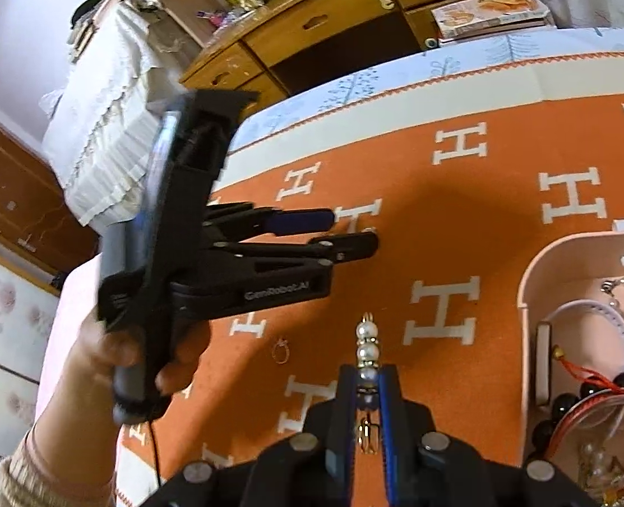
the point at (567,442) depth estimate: 0.111 metres
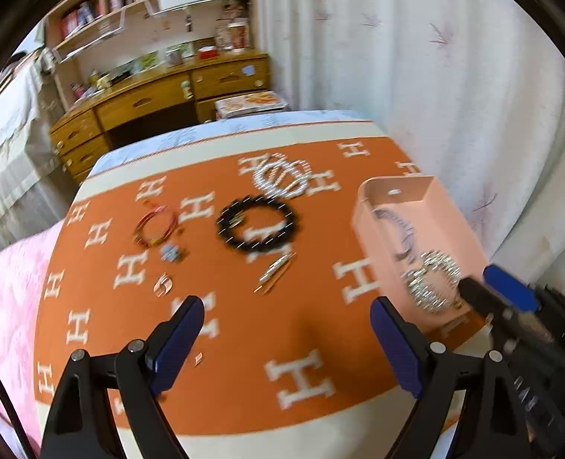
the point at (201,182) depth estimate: 0.323 metres
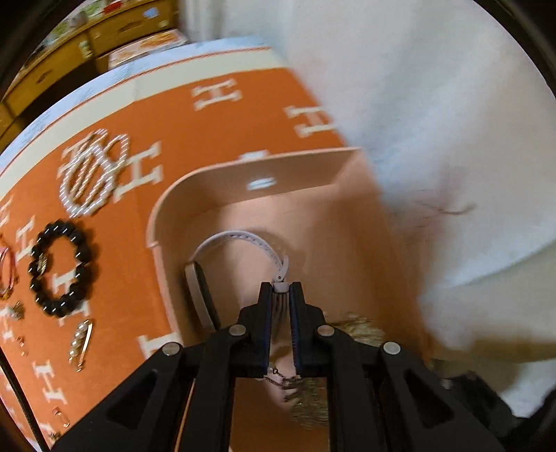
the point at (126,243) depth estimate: 0.128 metres
